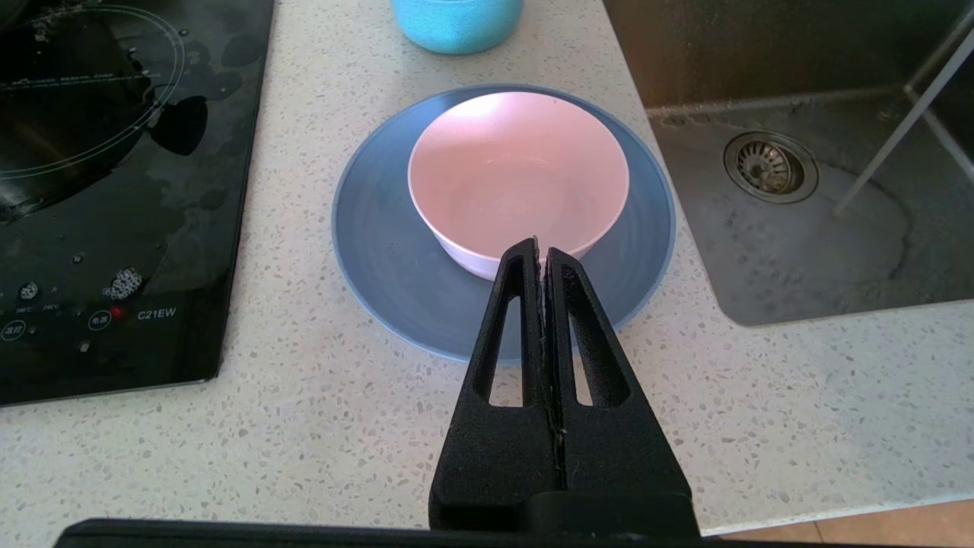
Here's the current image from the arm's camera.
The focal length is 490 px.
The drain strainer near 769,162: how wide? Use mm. About 112 mm.
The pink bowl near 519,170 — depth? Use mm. That's 307 mm.
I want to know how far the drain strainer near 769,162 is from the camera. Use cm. 60.1 cm from the camera.
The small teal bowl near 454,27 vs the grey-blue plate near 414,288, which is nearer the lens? The grey-blue plate, it seems.
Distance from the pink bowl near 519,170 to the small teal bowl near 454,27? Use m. Close to 0.122 m.
